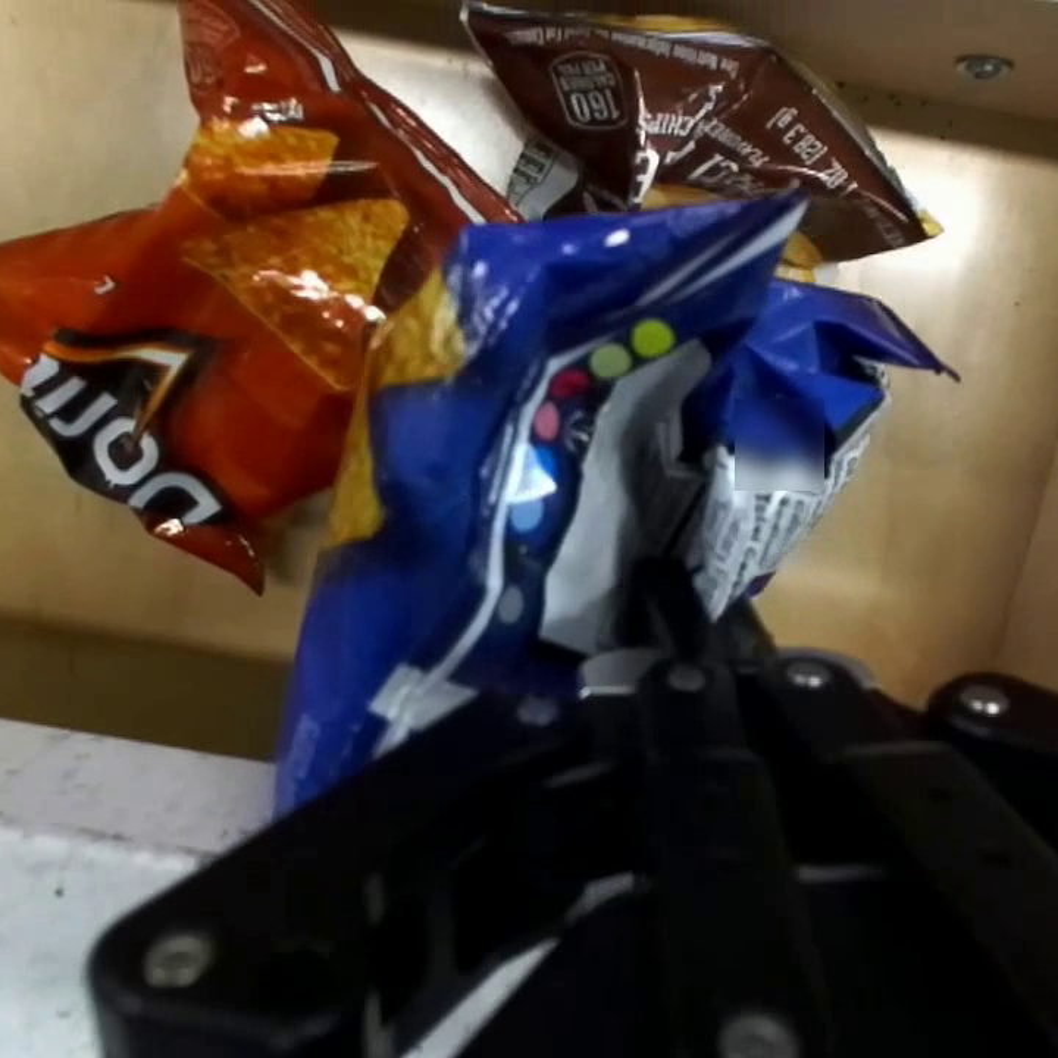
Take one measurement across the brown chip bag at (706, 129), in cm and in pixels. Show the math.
True size ≈ 9.8 cm
Edge pixels: (490, 66), (907, 189)
Size in pixels = √((907 - 490)² + (189 - 66)²) = 435 px
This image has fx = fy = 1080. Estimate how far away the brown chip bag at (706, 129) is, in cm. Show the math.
Depth = focal length × true size / size in pixels = 1080 × 9.8 / 435 = 24.3 cm
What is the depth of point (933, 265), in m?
0.292
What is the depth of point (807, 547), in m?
0.310
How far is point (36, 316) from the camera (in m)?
0.241
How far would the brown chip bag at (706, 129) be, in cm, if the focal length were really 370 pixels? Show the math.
Depth = focal length × true size / size in pixels = 370 × 9.8 / 435 = 8.3 cm
